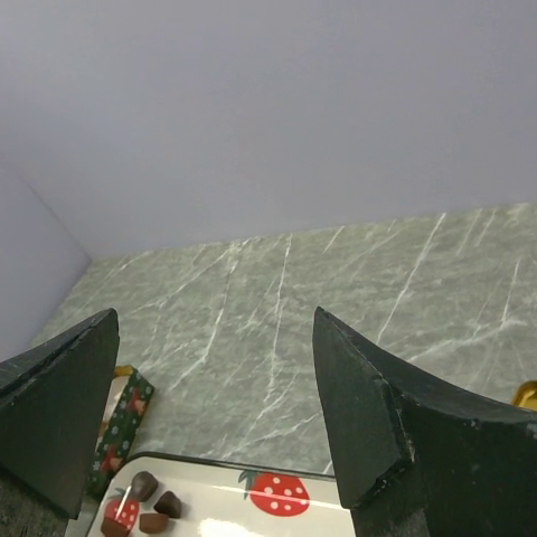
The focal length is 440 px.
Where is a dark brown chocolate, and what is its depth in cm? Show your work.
Position in the image: (169, 503)
Edge pixels: (160, 497), (180, 517)
Span in the image = √((180 - 160)² + (517 - 497)²) = 28 px
Physical span ≈ 3.0 cm
Distance from the camera = focal length × physical span / span in the image = 440 × 3.0 / 28 = 47.1 cm
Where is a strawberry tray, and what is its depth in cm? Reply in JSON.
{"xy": [232, 500], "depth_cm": 46.1}
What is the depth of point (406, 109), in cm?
54.4
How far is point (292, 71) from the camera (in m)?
0.565
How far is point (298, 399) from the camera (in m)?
0.515
